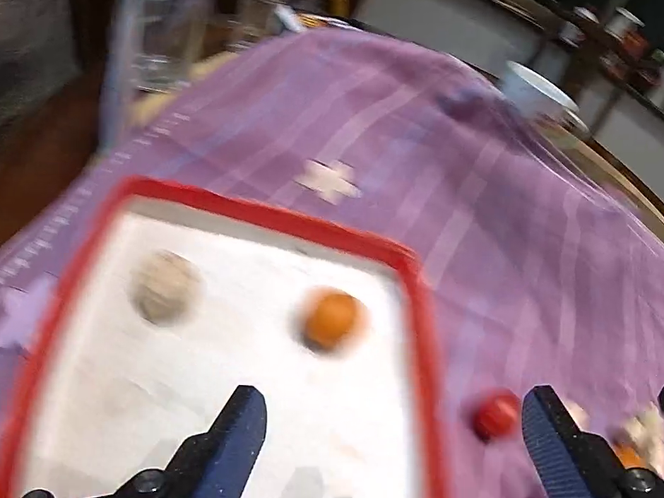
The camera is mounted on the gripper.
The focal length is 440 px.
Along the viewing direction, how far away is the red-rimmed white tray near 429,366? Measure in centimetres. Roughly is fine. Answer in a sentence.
The red-rimmed white tray near 429,366 sits 24 centimetres from the camera.
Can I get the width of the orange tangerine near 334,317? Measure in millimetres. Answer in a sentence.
The orange tangerine near 334,317 has a width of 29 millimetres.
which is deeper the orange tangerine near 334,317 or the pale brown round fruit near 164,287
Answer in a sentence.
Of the orange tangerine near 334,317 and the pale brown round fruit near 164,287, the one farther from the camera is the orange tangerine.
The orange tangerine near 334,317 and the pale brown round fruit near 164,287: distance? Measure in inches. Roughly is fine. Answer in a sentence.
The distance separating the orange tangerine near 334,317 and the pale brown round fruit near 164,287 is roughly 4 inches.
